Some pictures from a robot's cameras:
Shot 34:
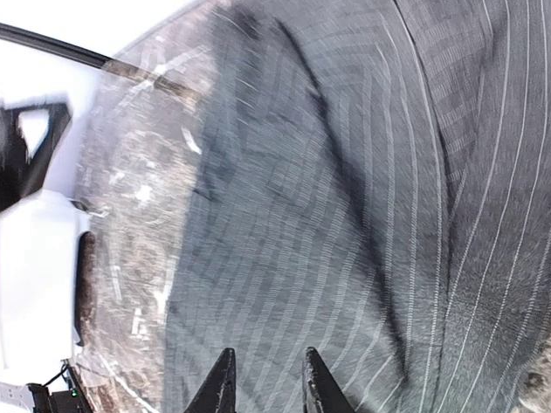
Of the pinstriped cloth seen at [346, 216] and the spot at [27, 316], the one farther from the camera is the spot at [27, 316].
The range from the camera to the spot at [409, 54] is 0.140 m.
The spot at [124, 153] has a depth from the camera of 0.367 m.
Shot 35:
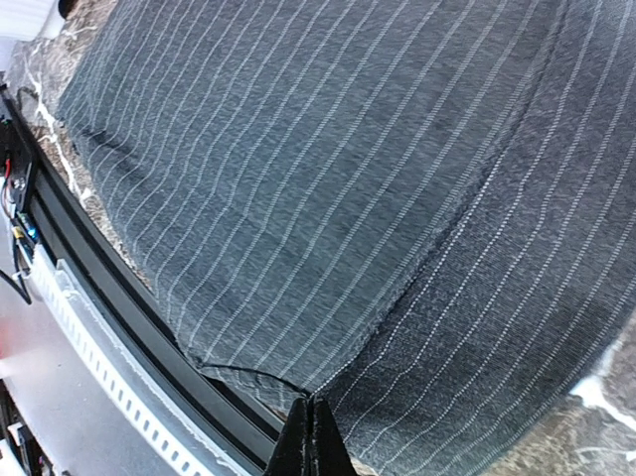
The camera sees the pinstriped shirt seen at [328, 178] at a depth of 0.137 m.
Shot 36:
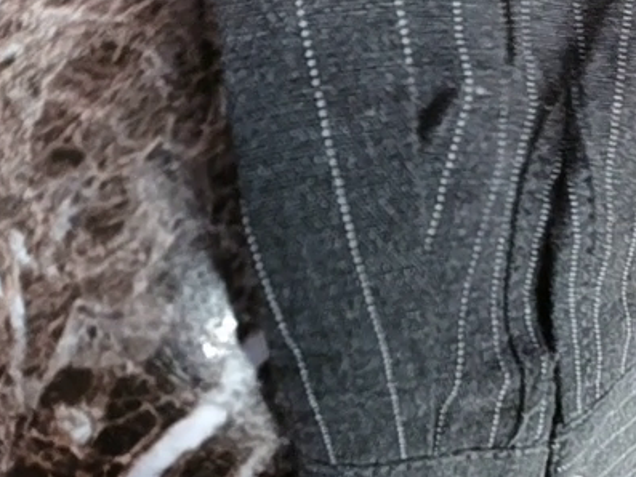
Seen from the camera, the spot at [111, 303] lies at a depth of 0.065 m.
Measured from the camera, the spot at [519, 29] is 0.072 m away.
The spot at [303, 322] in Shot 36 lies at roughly 0.071 m from the camera.
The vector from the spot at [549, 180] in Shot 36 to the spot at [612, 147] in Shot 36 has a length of 0.015 m.
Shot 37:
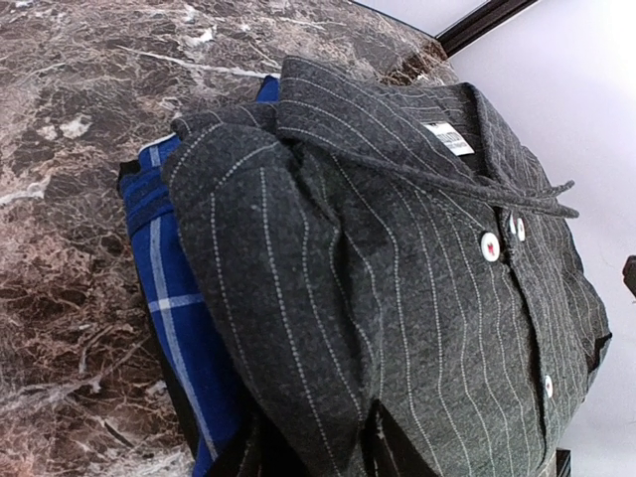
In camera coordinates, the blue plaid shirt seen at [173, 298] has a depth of 0.086 m.
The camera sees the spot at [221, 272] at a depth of 0.078 m.
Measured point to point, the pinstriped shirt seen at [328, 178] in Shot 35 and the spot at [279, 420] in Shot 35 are 0.128 m apart.
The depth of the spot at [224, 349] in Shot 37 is 0.085 m.
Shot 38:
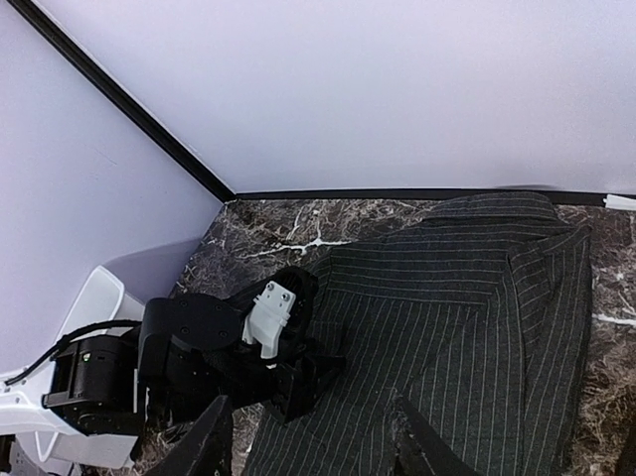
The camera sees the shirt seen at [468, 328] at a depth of 0.308 m.
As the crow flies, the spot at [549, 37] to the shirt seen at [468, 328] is 0.290 m.
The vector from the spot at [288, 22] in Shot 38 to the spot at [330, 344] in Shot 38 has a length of 0.386 m.
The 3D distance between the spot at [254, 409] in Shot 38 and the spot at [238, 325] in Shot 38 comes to 0.239 m.
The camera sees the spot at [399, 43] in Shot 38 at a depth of 0.303 m.
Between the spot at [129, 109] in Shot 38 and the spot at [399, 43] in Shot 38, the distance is 0.604 m.
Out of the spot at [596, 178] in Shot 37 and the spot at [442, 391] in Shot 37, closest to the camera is the spot at [442, 391] in Shot 37.
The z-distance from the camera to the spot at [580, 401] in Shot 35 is 0.104 m.
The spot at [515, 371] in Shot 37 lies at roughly 0.113 m from the camera.
